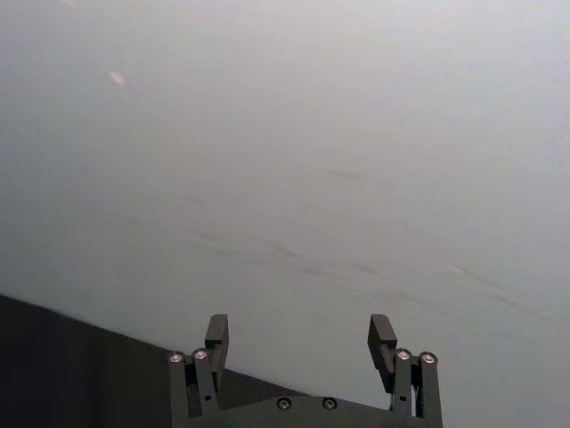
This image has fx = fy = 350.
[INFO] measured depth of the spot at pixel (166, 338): 0.500 m
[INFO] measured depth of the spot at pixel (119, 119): 0.456 m
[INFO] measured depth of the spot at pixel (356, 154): 0.387 m
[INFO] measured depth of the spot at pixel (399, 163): 0.376 m
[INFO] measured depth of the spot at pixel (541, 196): 0.346 m
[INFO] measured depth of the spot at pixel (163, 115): 0.439 m
